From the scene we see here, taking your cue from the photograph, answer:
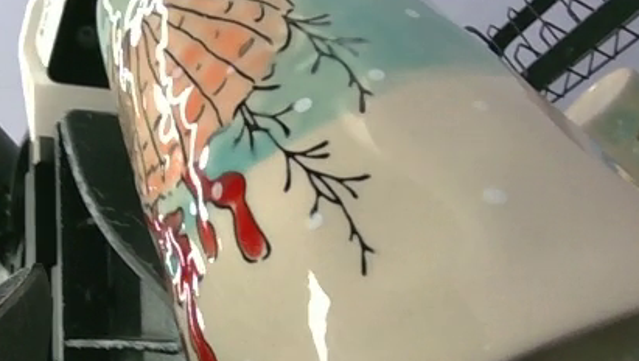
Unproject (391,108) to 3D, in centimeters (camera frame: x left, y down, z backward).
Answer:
(-1.0, -1.1, -10.8)

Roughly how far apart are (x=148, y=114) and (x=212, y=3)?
0.086ft

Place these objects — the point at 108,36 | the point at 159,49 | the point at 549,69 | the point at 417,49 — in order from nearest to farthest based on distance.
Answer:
the point at 417,49 → the point at 159,49 → the point at 108,36 → the point at 549,69

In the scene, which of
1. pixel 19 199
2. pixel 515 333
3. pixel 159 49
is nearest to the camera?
pixel 515 333

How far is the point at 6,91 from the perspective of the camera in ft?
2.550

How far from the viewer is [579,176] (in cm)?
10.4

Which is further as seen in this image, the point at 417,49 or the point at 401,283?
the point at 417,49

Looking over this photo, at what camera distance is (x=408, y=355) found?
3.61 inches

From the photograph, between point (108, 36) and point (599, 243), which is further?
point (108, 36)

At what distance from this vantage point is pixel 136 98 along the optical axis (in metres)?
0.144

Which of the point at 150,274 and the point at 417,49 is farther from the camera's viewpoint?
the point at 150,274

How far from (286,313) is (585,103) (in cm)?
55.3

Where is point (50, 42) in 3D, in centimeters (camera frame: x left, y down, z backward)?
(9.6, -5.0, -22.9)

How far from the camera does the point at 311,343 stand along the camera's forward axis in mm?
93

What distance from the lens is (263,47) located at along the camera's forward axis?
0.408 feet

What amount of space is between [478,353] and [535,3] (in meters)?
0.623

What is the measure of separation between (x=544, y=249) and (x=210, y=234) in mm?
51

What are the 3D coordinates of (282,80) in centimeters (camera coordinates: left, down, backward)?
(0.7, -1.7, -11.8)

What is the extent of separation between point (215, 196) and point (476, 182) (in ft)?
0.138

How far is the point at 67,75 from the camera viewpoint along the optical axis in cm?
23.3

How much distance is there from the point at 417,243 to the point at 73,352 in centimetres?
15.1

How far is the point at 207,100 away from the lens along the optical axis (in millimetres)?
125

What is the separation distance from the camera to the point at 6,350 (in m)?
0.104
